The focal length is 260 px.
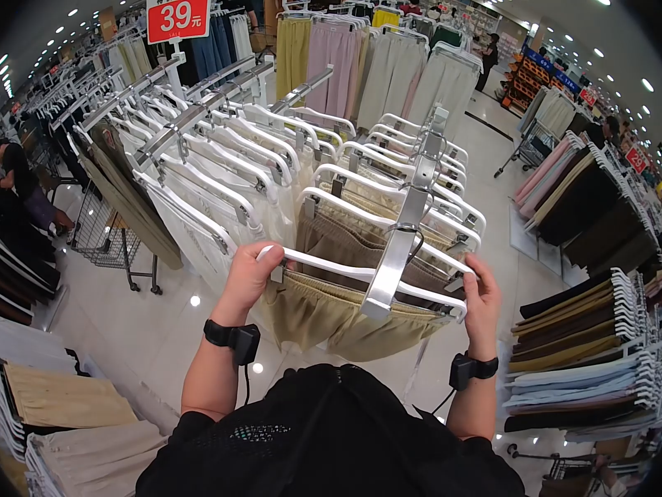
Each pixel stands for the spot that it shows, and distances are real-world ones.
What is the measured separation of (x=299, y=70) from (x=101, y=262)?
2.06 m

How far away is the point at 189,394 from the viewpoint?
1.095 feet

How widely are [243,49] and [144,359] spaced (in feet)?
10.32

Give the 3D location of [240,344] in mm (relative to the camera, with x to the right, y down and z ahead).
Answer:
(-138, 146, 351)

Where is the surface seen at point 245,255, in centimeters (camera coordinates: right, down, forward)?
(-12.7, 1.0, 36.4)

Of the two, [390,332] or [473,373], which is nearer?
[473,373]

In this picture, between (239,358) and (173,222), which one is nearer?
(239,358)

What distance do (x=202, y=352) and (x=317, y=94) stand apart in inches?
79.11

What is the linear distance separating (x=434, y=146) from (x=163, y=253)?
4.320 ft

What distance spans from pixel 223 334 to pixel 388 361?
148.1 cm

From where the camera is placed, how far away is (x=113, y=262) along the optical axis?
103.8 centimetres

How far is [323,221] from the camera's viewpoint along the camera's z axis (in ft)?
1.57

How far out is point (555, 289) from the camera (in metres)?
1.78

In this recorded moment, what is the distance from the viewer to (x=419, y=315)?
410mm

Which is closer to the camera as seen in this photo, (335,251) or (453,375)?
(453,375)

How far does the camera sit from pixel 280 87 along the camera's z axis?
1.98m

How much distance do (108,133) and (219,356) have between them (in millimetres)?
1011

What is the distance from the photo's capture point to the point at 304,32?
1.44 m

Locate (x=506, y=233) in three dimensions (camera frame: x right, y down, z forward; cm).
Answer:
(169.4, -15.7, 203.3)

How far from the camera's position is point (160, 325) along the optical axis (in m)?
1.44

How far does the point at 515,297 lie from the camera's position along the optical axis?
67.71 inches
